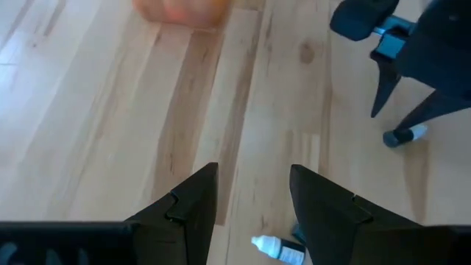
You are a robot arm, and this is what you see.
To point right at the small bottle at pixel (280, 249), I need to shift 3.0 cm right and 11.8 cm down.
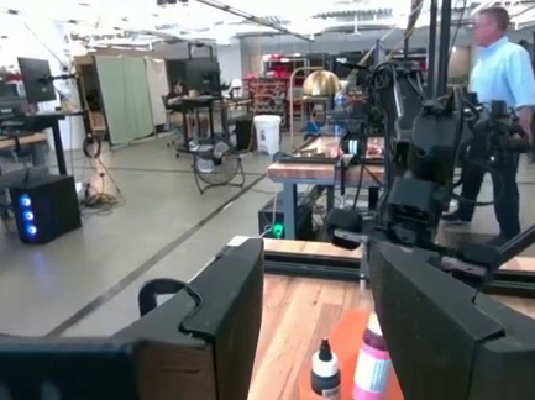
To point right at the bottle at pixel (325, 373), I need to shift 2.9 cm right and 27.1 cm down.
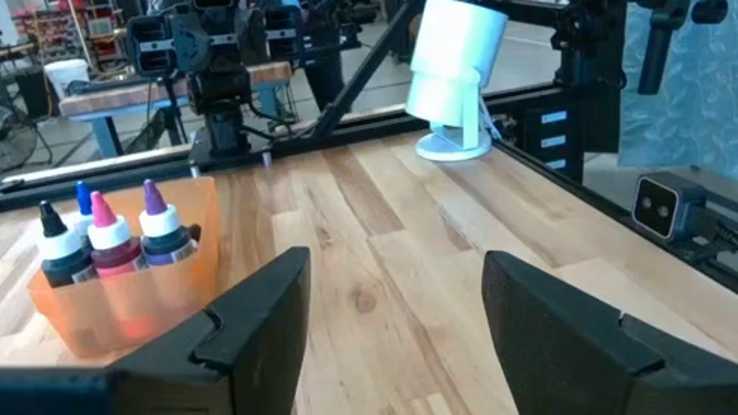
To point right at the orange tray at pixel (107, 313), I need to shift 19.8 cm left and 15.3 cm down.
